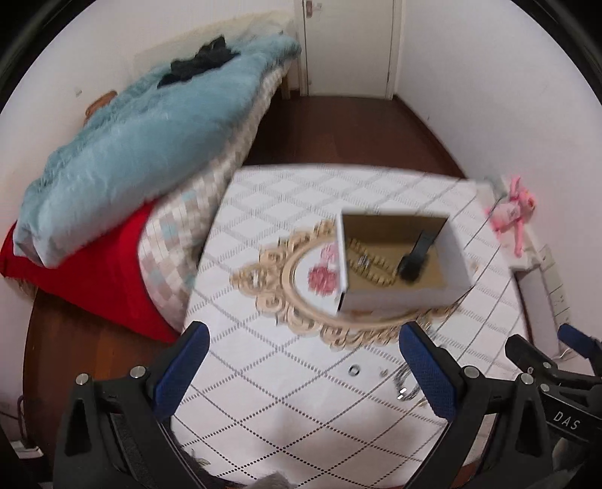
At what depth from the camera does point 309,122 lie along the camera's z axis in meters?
1.521

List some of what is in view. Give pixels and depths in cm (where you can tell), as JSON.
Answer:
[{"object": "bed", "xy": [211, 158], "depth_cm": 48.9}, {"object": "white door", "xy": [349, 45]}]

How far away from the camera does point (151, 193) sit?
0.357 metres

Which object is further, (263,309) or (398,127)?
(398,127)

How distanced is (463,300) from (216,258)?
1.335 ft

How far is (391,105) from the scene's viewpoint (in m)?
1.773

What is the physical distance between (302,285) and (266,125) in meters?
1.586

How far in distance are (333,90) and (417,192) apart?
2.049 m

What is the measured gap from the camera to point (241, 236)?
383mm

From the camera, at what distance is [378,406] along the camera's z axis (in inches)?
9.13

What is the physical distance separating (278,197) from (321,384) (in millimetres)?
331

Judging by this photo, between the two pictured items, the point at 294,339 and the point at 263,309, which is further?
the point at 263,309

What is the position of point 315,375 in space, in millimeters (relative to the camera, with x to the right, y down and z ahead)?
(16, 149, 260)

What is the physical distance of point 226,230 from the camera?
0.392 meters

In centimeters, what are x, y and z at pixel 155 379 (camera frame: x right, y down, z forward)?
(-5.2, 4.3, 6.0)

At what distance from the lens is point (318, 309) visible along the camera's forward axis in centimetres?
30.9

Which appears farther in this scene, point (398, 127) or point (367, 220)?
point (398, 127)

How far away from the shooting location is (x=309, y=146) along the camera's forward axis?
1.317m
